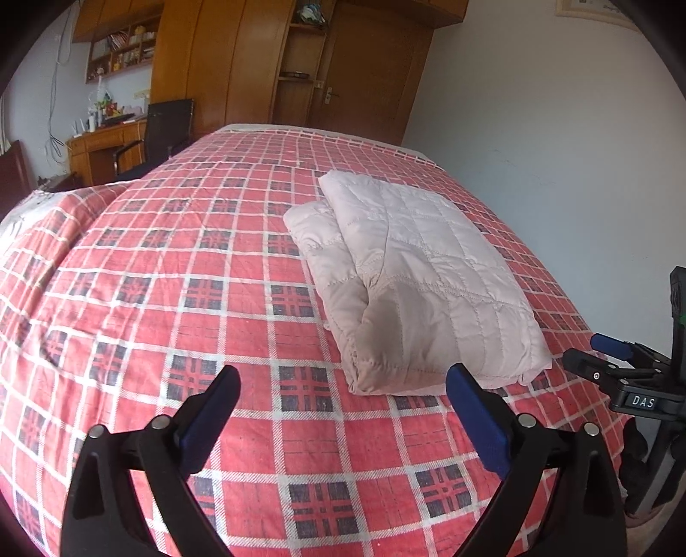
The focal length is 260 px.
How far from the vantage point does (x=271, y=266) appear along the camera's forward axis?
12.37 inches

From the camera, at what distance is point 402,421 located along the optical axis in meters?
0.202

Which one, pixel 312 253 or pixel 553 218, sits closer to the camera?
pixel 312 253

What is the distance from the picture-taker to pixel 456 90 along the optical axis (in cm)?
150.4

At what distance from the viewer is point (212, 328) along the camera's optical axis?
0.755 feet

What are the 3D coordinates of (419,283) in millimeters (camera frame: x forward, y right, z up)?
(195, 58, 6)

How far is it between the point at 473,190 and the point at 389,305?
168.0 centimetres

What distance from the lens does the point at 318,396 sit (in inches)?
8.07

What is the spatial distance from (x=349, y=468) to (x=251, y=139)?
93.9cm

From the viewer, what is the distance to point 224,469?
0.143 m

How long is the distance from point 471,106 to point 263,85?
1578 mm

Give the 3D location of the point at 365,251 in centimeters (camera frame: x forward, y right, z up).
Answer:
(21.8, 1.9, 3.3)

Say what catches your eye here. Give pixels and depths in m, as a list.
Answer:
- pale beige quilted jacket (412,274): 0.199 m
- red plaid bedspread (172,300): 0.240 m

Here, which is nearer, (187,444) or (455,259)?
(187,444)

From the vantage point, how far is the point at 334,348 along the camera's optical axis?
0.247m

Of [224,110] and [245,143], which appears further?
[224,110]

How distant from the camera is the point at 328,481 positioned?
154mm

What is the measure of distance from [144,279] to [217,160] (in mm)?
446
